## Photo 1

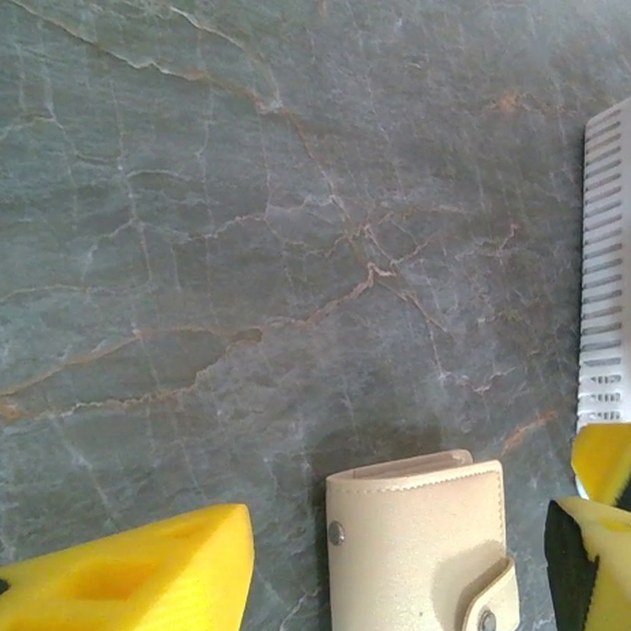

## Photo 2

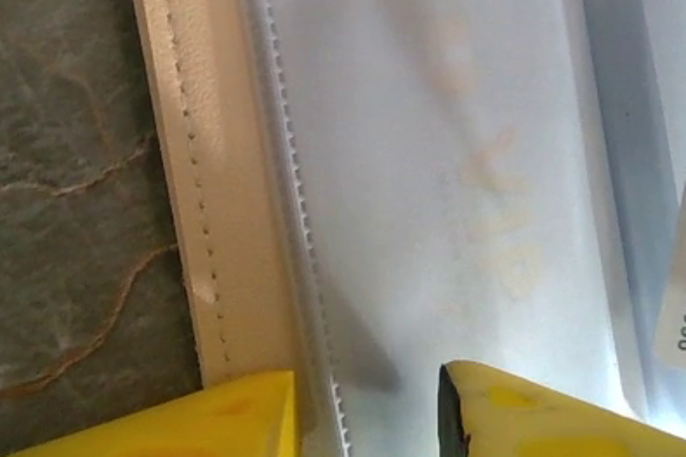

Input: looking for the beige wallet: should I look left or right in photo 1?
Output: right
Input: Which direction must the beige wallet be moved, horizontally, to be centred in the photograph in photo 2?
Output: right
